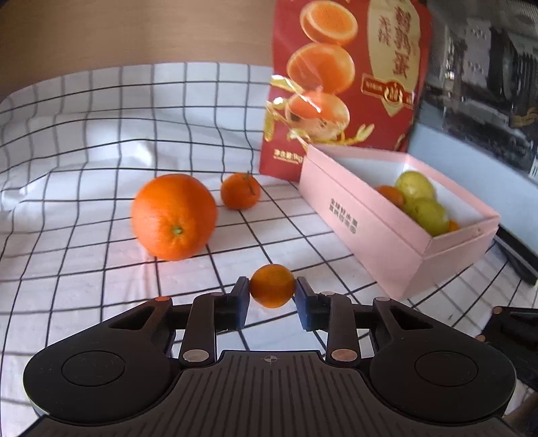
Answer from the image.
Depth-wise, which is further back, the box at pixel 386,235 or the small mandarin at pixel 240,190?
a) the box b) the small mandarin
b) the small mandarin
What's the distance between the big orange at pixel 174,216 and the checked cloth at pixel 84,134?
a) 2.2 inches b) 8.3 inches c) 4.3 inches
b) 8.3 inches
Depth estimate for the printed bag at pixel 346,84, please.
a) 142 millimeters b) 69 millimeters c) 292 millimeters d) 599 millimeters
c) 292 millimeters
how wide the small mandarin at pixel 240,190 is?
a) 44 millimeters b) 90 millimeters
a) 44 millimeters
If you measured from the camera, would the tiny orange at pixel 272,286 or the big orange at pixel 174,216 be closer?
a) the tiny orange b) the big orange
a) the tiny orange
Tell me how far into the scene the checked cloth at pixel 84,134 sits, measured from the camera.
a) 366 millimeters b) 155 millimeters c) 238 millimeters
c) 238 millimeters
